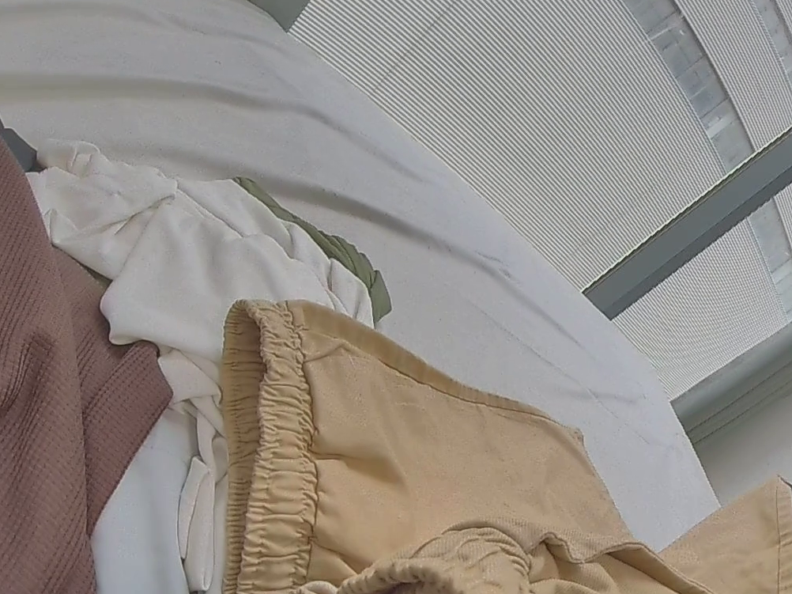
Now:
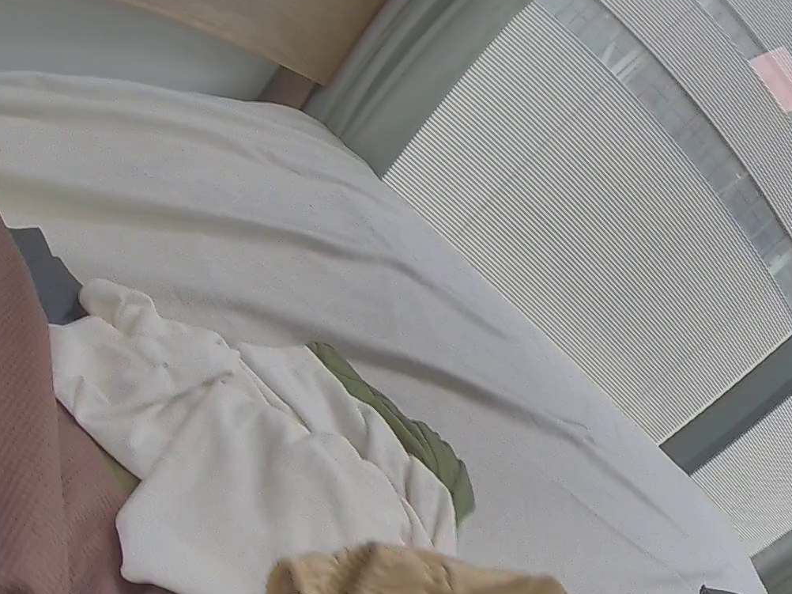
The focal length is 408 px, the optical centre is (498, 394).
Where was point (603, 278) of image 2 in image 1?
[523, 125]
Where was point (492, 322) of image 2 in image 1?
[408, 166]
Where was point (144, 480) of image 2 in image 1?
[115, 278]
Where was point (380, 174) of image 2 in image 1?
[286, 26]
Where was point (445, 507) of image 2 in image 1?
[362, 297]
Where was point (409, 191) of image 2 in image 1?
[317, 39]
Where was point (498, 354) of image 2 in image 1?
[414, 194]
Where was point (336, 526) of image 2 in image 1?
[271, 294]
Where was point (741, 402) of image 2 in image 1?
[661, 251]
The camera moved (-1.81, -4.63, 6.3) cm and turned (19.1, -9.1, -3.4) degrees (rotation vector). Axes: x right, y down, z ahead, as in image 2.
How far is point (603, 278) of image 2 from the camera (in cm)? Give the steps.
Match in image 1: (523, 125)
Lens distortion: too large to triangulate
Depth by eye ≈ 115.2 cm
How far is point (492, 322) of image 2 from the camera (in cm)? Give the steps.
Match in image 1: (408, 166)
Lens distortion: too large to triangulate
Depth by eye ≈ 76.6 cm
